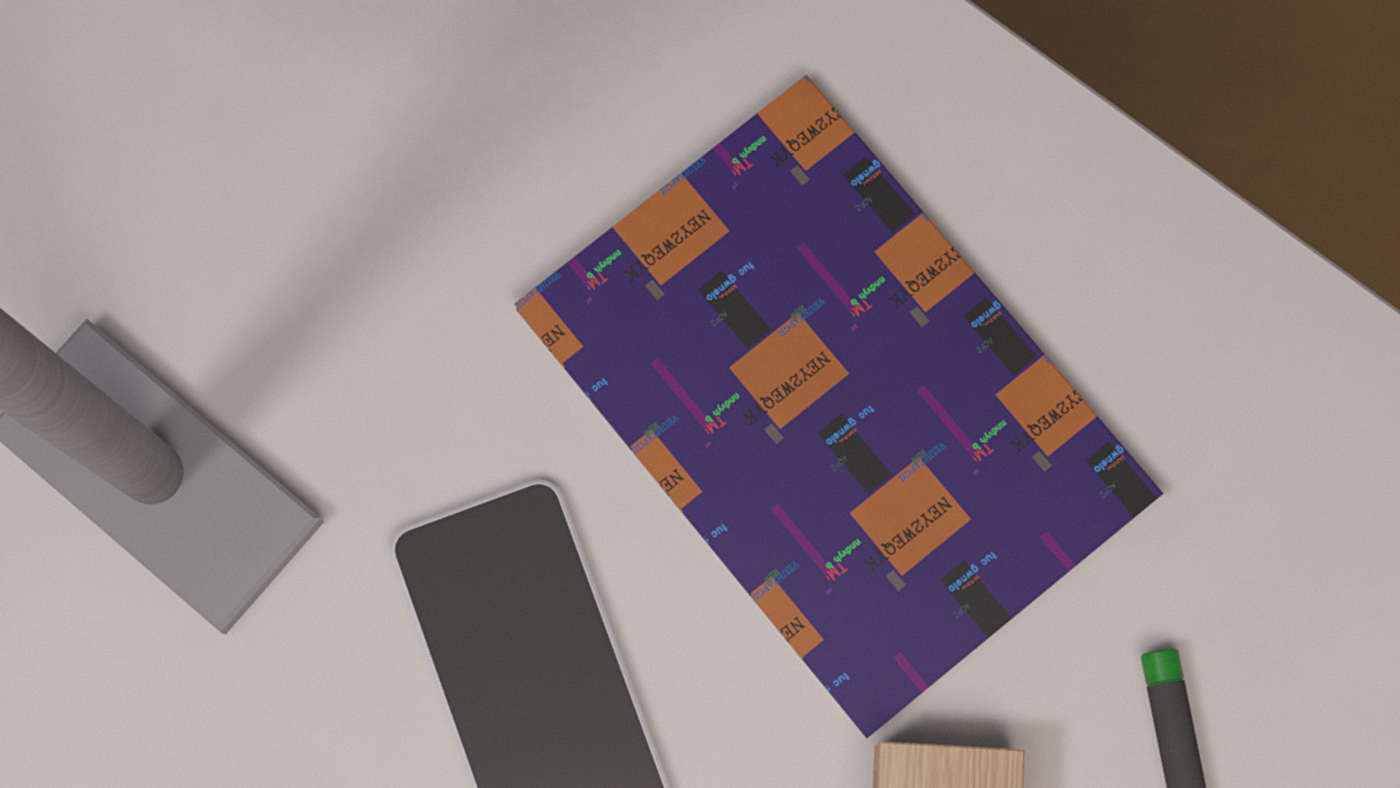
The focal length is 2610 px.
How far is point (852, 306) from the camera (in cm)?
105.6
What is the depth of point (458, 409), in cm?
106.0
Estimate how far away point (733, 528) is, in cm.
104.0
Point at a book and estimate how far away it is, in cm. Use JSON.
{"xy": [837, 404], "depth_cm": 104.9}
